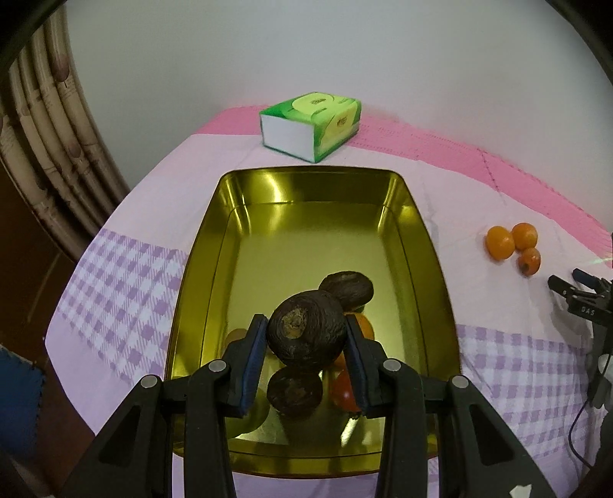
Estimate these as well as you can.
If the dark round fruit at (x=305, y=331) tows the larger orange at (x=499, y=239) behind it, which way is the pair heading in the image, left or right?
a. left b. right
a
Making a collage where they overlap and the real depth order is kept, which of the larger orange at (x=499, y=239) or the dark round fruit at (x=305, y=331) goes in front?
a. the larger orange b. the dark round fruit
b
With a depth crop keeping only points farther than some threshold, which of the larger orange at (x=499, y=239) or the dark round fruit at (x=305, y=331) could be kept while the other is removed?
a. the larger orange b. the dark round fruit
a
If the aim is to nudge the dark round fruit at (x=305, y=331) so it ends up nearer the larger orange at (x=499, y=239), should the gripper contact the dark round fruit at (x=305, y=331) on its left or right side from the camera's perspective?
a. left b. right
a
